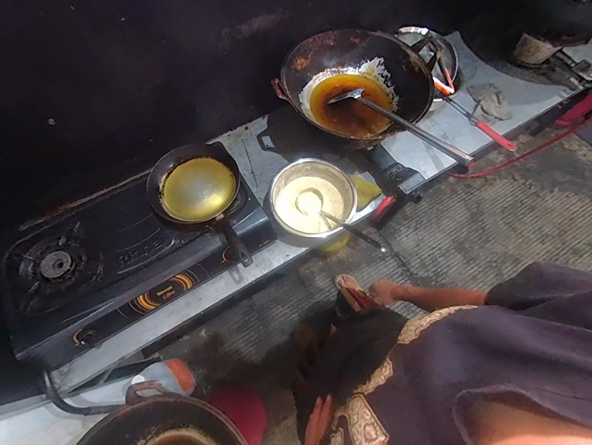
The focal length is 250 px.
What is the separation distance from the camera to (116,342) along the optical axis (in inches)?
29.24

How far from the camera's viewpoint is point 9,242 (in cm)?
69.8

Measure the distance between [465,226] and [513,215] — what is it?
0.294m

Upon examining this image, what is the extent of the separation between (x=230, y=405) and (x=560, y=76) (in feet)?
6.720

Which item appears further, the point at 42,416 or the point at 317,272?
the point at 317,272

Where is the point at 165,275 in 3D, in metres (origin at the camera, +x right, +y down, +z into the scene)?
(-0.359, 0.147, 0.701)

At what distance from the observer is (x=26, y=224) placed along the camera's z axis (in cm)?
73.7

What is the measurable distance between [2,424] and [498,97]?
1878 millimetres

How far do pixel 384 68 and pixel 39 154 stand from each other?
3.746 feet

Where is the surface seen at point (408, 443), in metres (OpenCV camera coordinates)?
(0.087, 0.169, 0.195)

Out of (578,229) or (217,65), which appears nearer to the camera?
(217,65)

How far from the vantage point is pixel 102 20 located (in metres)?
0.679

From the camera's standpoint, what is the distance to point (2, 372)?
0.590m

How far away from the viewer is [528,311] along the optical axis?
0.847ft

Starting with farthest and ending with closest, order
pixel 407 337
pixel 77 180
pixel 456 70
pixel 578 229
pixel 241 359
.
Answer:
pixel 578 229, pixel 241 359, pixel 456 70, pixel 77 180, pixel 407 337

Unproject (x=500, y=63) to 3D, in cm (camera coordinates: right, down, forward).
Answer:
(93.0, -72.4, 115.5)

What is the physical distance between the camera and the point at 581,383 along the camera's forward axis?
16.6cm

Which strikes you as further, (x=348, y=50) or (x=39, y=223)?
(x=348, y=50)

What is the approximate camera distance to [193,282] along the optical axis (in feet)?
2.400

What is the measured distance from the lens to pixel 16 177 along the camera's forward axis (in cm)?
73.4

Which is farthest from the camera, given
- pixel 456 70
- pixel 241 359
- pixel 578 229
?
pixel 578 229

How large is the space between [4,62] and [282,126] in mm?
767

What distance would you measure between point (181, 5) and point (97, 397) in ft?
4.163
